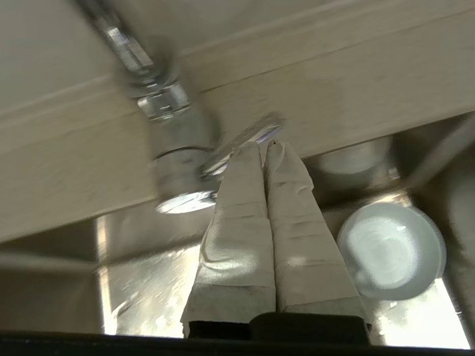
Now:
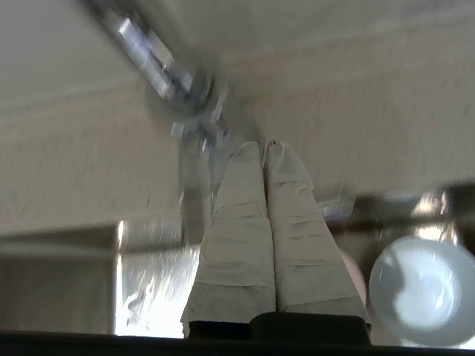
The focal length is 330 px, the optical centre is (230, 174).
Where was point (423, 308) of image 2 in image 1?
[388, 268]
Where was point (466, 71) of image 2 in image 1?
[378, 45]
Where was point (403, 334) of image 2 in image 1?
[375, 294]
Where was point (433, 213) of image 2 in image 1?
[382, 178]
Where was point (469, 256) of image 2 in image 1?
[420, 213]
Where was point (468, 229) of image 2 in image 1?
[415, 189]
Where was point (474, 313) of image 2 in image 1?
[431, 265]
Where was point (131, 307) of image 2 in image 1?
[120, 313]
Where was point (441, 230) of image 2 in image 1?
[392, 194]
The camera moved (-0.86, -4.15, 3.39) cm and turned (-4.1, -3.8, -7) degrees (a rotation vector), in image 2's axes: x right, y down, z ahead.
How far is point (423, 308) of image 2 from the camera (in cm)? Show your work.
Same point in image 1: (388, 268)
Lens distortion: small
Corrected for the turn = (388, 268) rotated by (4.1, 3.8, 7) degrees = (401, 266)
Shift in y = 266 - 308 = -42 px
Pixels from centre = 266 - 174 = 92 px
Depth = (focal length × move down - pixels from centre × move ahead) / shift = (330 × (-4.15) - 92 × 3.39) / (-42) = (-1369.5 - 311.88) / (-42) = -1681.38 / (-42) = 40.0 cm
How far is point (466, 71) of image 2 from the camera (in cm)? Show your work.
Same point in image 1: (378, 45)
Lens distortion: small
Corrected for the turn = (378, 45) rotated by (4.1, 3.8, 7) degrees = (427, 34)
Shift in x = 427 - 466 = -39 px
Pixels from centre = 427 - 230 = 197 px
Depth = (focal length × move right - pixels from centre × move ahead) / shift = (330 × (-0.86) - 197 × 3.39) / (-39) = (-283.8 - 667.83) / (-39) = -951.63 / (-39) = 24.4 cm
